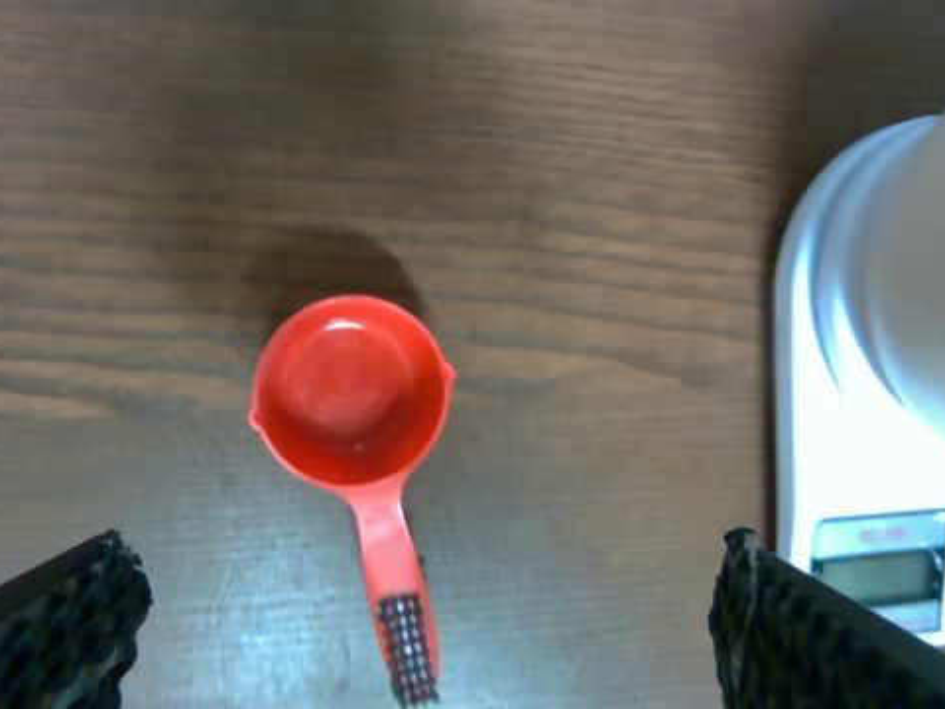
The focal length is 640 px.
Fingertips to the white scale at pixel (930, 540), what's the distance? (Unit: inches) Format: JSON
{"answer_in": 10.6}
